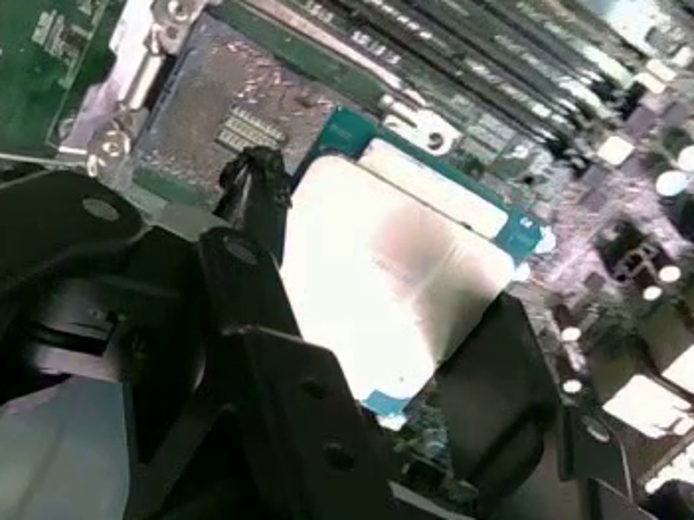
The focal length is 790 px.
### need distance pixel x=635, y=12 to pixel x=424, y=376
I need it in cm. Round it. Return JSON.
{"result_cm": 13}

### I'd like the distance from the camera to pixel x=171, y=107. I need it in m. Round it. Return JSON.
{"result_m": 0.23}

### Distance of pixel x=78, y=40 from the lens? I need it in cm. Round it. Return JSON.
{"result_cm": 23}

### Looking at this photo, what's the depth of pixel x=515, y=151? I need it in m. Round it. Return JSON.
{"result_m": 0.24}

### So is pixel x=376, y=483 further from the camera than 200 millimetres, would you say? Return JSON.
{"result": false}

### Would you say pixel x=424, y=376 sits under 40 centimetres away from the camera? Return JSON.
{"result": true}

